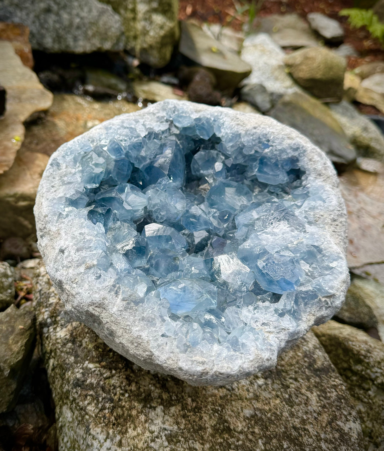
The range from the camera to the large flat rock at (314, 124) is 19.2 inches.
